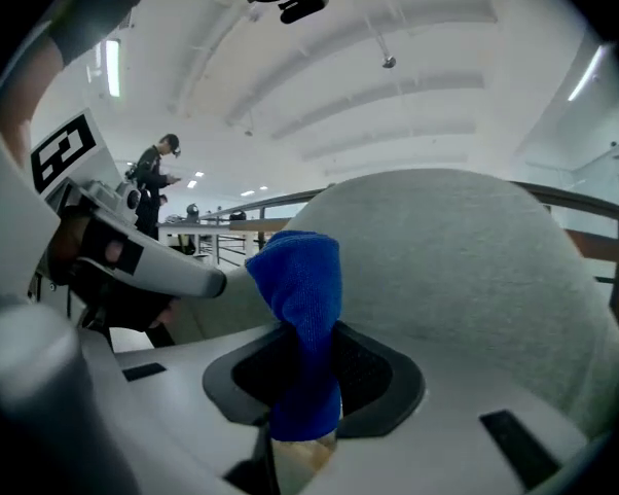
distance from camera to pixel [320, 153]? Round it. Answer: around 193 inches
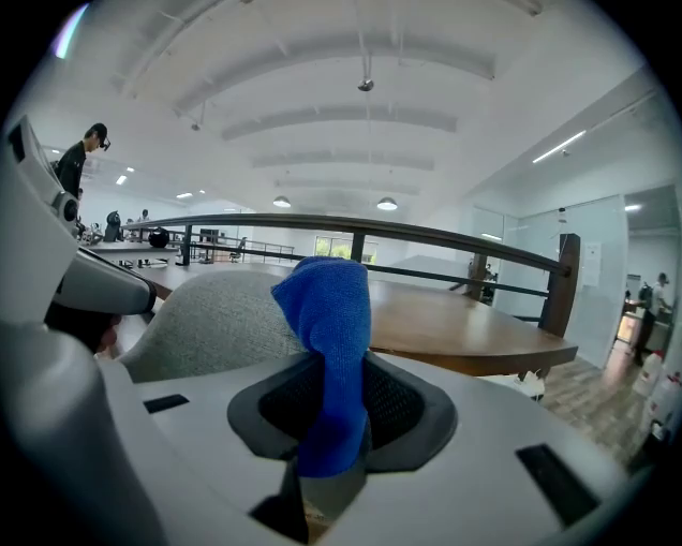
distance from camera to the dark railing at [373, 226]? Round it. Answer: around 30 inches
